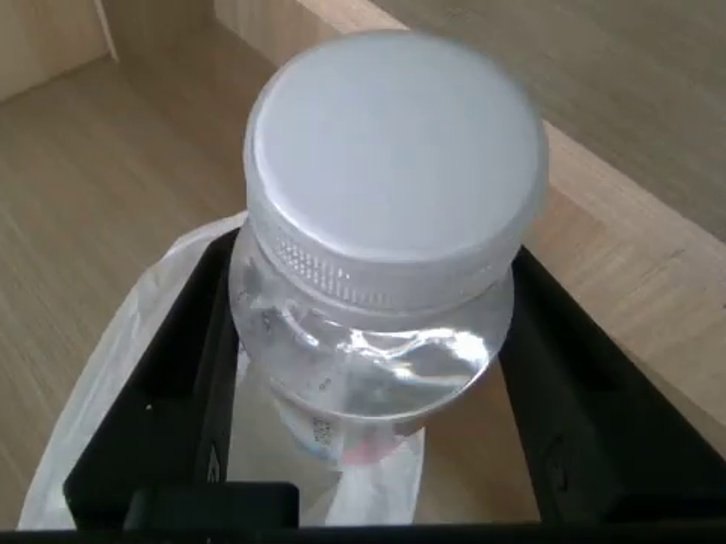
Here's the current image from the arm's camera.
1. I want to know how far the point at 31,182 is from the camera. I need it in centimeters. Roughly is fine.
Approximately 45 cm
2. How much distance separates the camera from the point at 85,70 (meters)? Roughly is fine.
Approximately 0.53 m
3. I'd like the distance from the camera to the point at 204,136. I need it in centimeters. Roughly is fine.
Approximately 51 cm
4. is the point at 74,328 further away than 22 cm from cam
Yes
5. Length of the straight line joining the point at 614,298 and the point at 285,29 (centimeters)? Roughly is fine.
Approximately 39 cm
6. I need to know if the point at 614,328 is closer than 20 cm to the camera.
No
